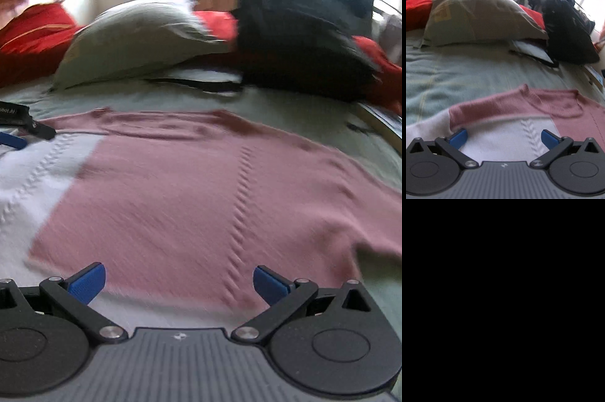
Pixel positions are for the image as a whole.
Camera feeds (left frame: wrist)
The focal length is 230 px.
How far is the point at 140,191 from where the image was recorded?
0.207 m

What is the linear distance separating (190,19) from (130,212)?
575 mm

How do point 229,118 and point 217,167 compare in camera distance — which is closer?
point 217,167

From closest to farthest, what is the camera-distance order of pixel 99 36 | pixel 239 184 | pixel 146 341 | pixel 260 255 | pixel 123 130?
pixel 146 341, pixel 260 255, pixel 239 184, pixel 123 130, pixel 99 36

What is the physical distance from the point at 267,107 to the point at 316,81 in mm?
177

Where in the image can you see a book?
(395, 130)

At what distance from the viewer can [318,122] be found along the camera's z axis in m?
0.364

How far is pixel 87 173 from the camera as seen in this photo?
0.222 m

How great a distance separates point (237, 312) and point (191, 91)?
39.0 cm

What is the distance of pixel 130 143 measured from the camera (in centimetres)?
26.3

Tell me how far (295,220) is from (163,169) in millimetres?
137

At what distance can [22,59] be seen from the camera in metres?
0.511

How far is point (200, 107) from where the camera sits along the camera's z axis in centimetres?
35.5

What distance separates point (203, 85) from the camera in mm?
410

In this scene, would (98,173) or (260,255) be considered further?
(98,173)

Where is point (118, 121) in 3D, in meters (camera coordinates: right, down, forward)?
(-0.121, -0.121, 0.315)

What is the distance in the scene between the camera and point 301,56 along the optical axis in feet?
1.178

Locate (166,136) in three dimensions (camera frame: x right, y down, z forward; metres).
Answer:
(-0.042, -0.080, 0.275)
